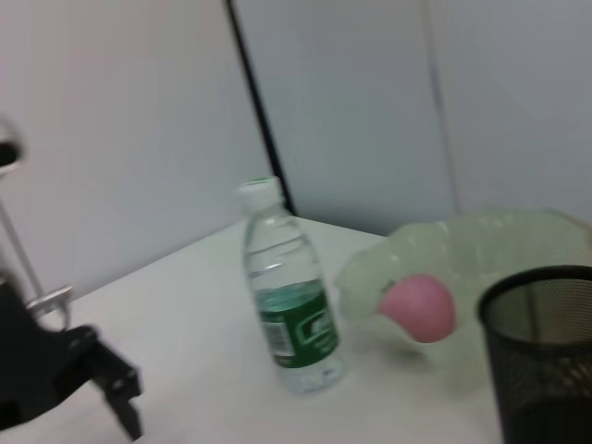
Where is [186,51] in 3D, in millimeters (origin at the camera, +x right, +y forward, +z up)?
(-175, 853, 261)

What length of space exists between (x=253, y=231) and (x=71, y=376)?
16.0 cm

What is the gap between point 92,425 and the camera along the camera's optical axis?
1.656 feet

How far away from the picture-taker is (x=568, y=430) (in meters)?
0.292

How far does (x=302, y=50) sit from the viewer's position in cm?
74.3

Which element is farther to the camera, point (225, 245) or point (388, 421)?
point (225, 245)

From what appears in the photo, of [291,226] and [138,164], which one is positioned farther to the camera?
[138,164]

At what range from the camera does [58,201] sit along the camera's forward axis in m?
0.778

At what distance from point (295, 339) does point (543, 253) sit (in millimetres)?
238

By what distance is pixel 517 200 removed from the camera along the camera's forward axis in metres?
0.540

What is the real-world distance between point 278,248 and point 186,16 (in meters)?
0.560

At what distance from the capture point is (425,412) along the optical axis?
403mm

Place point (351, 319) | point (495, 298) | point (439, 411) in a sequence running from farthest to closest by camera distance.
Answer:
point (351, 319) → point (439, 411) → point (495, 298)

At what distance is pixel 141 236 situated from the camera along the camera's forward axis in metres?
0.853

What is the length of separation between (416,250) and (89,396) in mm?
353

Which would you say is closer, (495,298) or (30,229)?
(495,298)

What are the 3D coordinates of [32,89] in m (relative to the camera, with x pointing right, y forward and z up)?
(-0.354, 0.744, 0.177)

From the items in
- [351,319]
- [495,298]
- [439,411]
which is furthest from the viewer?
[351,319]

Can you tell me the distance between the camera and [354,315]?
469 millimetres

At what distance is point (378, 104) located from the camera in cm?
65.4

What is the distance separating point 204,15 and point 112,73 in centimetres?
17.2

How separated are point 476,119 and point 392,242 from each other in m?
0.143

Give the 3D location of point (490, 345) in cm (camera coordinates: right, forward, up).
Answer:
(10.1, 30.3, -6.5)
